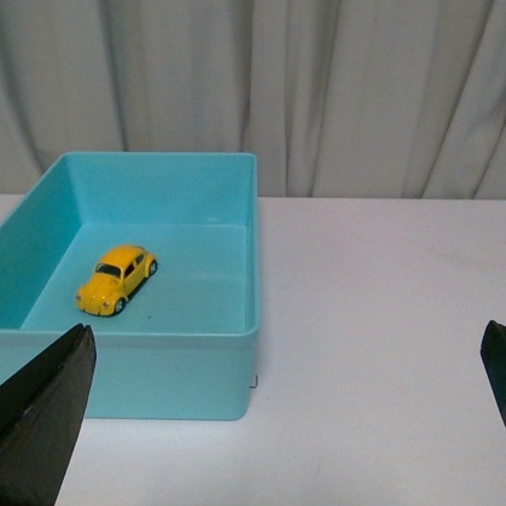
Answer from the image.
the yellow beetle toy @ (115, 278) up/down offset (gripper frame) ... down by 7.9 inches
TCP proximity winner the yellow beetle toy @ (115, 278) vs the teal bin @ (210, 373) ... the teal bin
